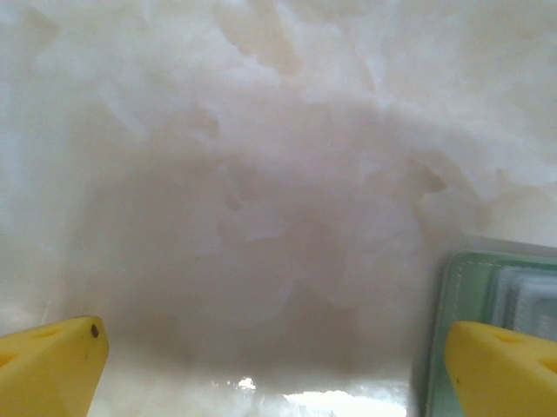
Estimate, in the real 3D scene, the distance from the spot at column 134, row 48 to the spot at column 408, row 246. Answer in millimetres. roughly 100 mm
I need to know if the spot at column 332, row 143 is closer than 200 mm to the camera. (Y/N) Y
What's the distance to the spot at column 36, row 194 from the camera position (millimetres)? Its depth is about 99 mm.
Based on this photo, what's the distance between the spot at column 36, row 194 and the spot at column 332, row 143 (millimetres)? About 88 mm, straight-line.
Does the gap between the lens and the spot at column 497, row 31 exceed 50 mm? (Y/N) Y
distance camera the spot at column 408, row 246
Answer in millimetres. I'd estimate 103 mm.
